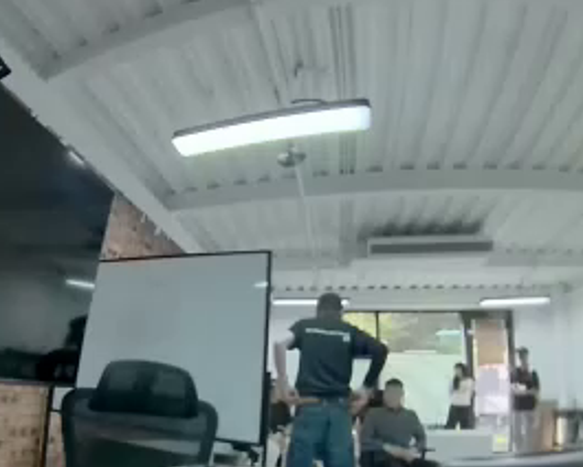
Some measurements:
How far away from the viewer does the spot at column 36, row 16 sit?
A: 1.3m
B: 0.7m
A
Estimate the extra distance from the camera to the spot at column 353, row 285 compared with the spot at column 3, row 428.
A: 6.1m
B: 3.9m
B
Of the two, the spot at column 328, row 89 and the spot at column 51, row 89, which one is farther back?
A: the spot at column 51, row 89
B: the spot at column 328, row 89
B
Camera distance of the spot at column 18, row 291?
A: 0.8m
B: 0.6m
B
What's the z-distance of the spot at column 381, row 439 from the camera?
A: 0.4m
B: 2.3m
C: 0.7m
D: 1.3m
B
